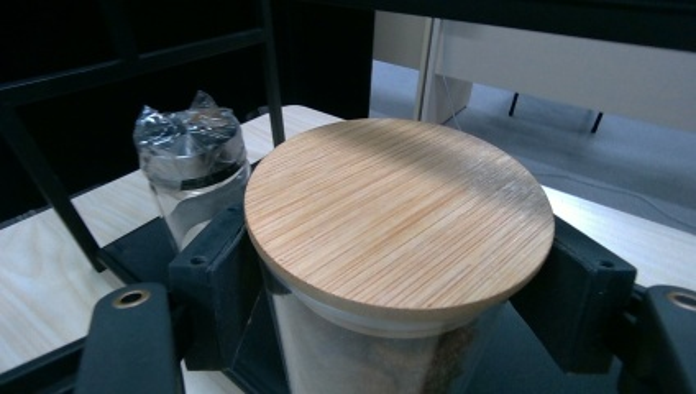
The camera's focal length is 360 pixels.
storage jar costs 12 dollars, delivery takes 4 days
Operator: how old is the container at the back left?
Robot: can't tell from the photo
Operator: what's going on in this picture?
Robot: a dark gripper is holding a clear jar with a round wooden lid, with a plastic-wrapped container behind it on a pale wood table.
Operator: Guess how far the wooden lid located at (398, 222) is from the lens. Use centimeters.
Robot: 7.0 cm.
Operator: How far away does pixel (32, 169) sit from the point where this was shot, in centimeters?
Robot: 21.2 cm.
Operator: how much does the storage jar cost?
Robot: the storage jar costs 12 dollars.
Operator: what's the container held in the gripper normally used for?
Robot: it's normally used for storing dry food or other small goods.
